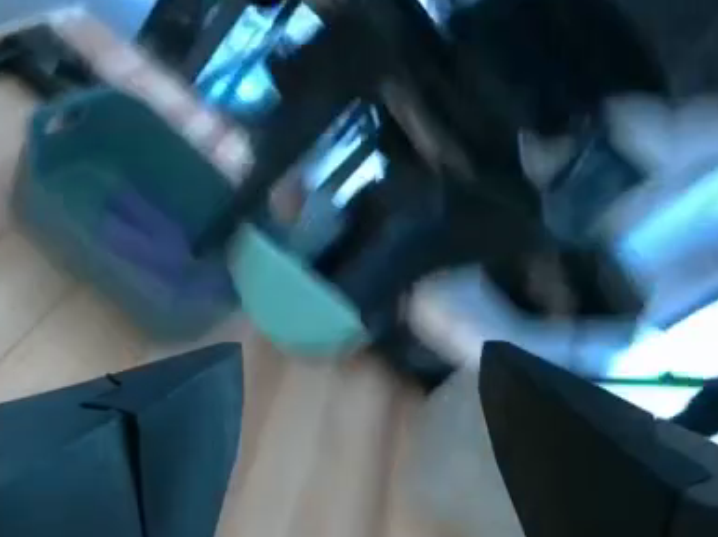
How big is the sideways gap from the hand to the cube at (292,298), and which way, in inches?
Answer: 0.6 inches left or so.
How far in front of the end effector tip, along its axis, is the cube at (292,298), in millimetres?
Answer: 55 millimetres from the fingertips.
